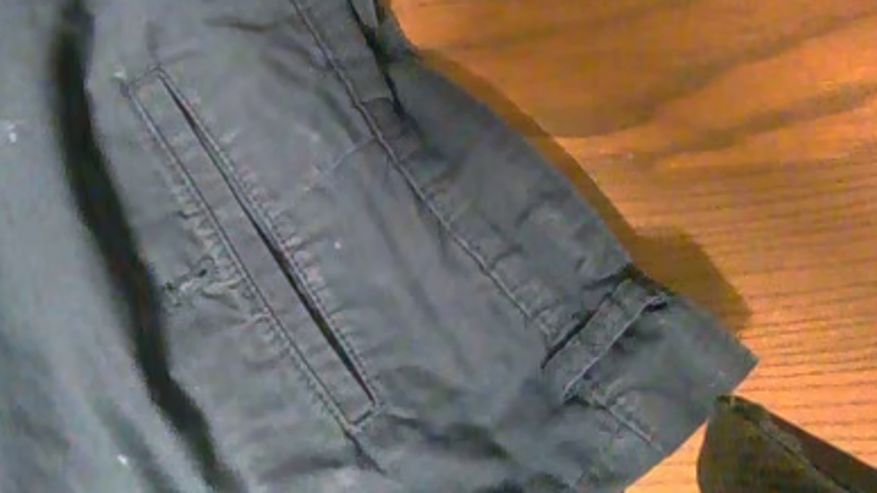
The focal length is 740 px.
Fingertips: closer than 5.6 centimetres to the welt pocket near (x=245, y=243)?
No
